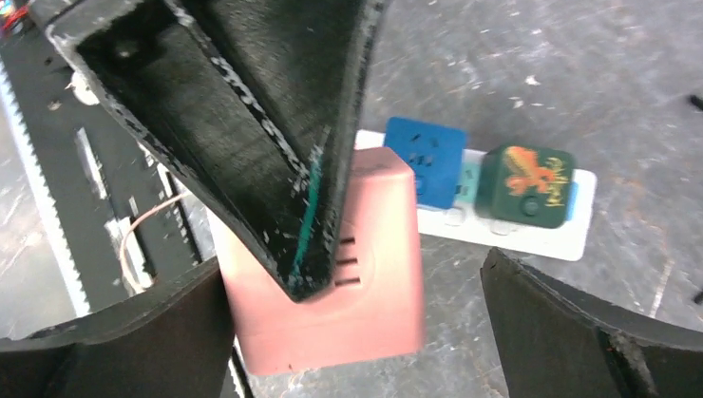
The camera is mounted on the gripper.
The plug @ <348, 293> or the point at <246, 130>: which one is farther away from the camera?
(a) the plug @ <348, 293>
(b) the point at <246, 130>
(a) the plug @ <348, 293>
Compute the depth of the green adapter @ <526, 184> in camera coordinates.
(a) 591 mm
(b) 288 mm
(b) 288 mm
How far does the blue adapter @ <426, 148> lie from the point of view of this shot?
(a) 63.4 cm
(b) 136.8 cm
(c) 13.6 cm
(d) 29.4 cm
(d) 29.4 cm
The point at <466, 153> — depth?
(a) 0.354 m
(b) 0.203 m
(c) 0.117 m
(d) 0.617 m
(a) 0.354 m
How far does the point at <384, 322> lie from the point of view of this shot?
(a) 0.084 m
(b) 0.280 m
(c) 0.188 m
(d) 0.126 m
(d) 0.126 m
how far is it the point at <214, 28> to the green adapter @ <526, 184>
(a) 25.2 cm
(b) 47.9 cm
(a) 25.2 cm
